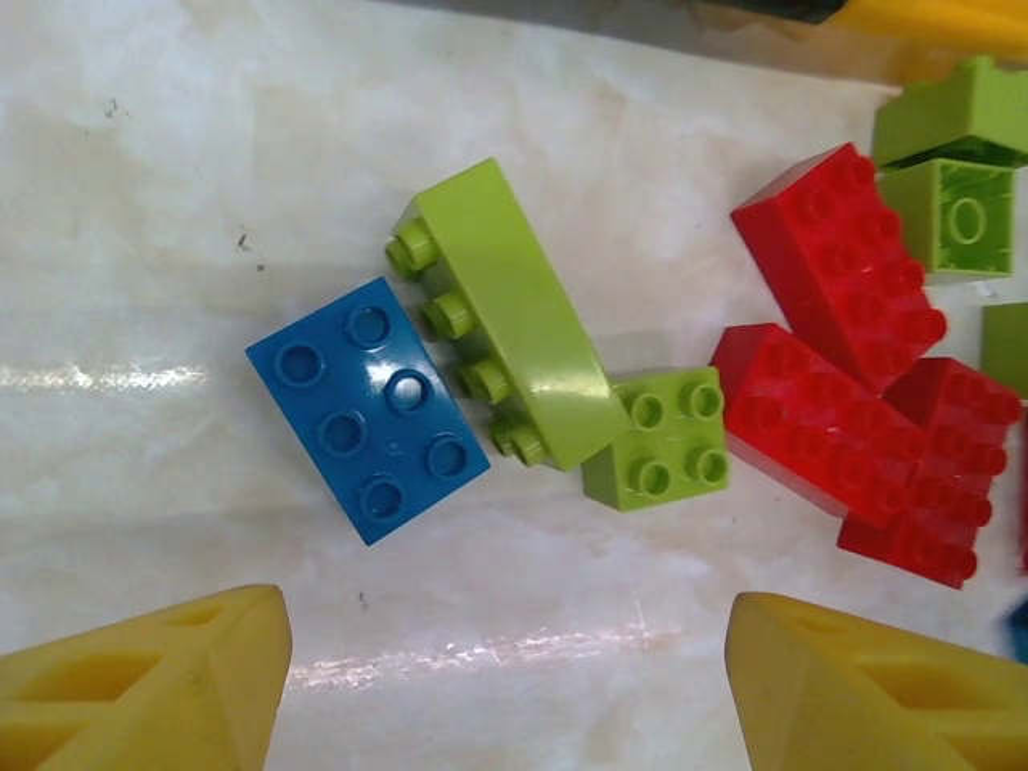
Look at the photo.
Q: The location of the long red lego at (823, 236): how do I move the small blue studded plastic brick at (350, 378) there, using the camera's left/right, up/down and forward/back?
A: Right 4.6 inches / up 1.5 inches / forward 1.5 inches
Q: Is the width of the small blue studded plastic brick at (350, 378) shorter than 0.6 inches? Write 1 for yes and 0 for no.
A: 0
